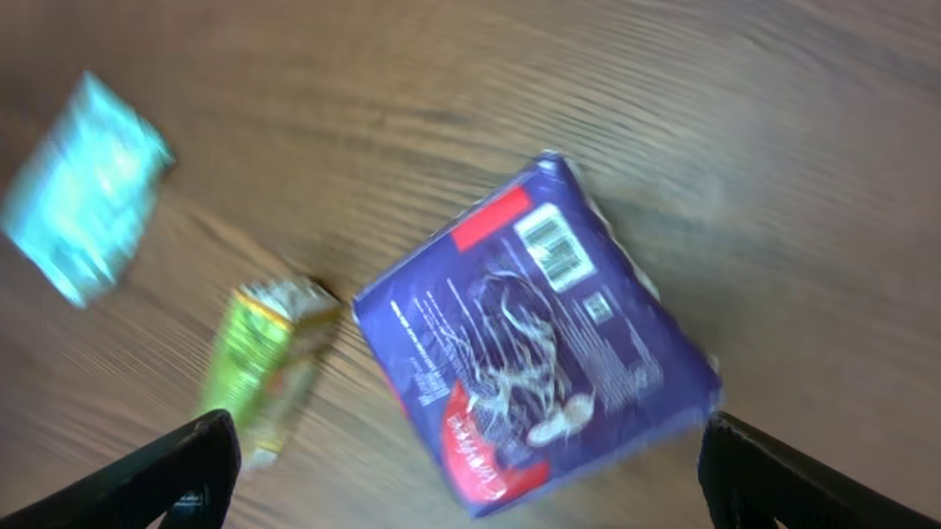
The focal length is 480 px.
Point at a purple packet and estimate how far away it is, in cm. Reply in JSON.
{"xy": [547, 369], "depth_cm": 19.3}
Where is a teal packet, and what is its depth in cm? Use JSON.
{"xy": [83, 191], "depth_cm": 32.0}
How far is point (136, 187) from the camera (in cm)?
31.5
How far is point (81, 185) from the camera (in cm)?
32.0
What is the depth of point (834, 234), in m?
0.214
